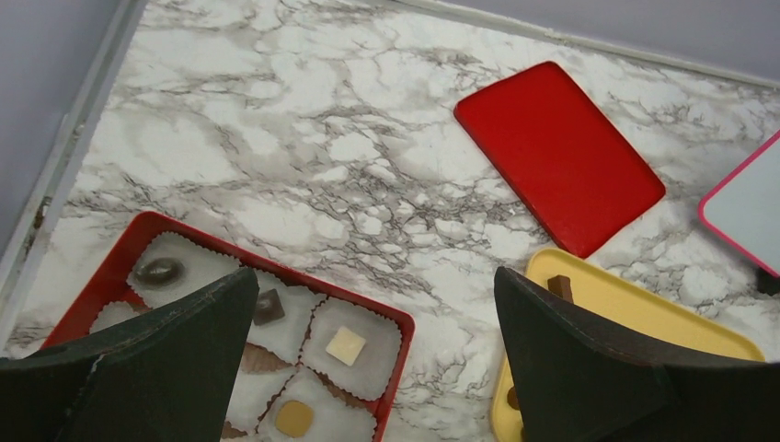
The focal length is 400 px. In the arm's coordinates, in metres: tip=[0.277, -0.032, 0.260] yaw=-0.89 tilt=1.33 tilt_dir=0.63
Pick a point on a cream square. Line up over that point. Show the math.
Cream square: at (345, 345)
Going straight down, the gripper lands at: (326, 358)
Offset right in the image ≈ 0.015 m
Offset up in the image ≈ 0.011 m
Image right, in the arm's axes = (cos(yaw), sin(yaw)) = (cos(-0.89), sin(-0.89)) = (0.629, -0.777)
Image up, in the arm's axes = (-sin(yaw), cos(yaw)) = (0.777, 0.629)
Move = offset right × image right + offset up × image up = 0.015 × (0.629, -0.777) + 0.011 × (0.777, 0.629) = (0.018, -0.005) m
New position = tip + move = (0.277, -0.032) + (0.018, -0.005) = (0.295, -0.037) m
Distance to move = √(0.018² + (-0.005)²) = 0.019 m
Lined up before moving (within 0.02 m)? 0.019 < 0.02, so yes
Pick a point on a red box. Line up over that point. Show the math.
Red box: at (107, 289)
Going straight down, the gripper lands at: (326, 358)
Offset right in the image ≈ -0.183 m
Offset up in the image ≈ 0.046 m
Image right, in the arm's axes = (cos(yaw), sin(yaw)) = (cos(-0.89), sin(-0.89)) = (0.629, -0.777)
Image up, in the arm's axes = (-sin(yaw), cos(yaw)) = (0.777, 0.629)
Move = offset right × image right + offset up × image up = -0.183 × (0.629, -0.777) + 0.046 × (0.777, 0.629) = (-0.079, 0.171) m
New position = tip + move = (0.277, -0.032) + (-0.079, 0.171) = (0.198, 0.139) m
Distance to move = √((-0.079)² + 0.171²) = 0.188 m
Lined up before moving (within 0.02 m)? 0.188 ≥ 0.02, so no
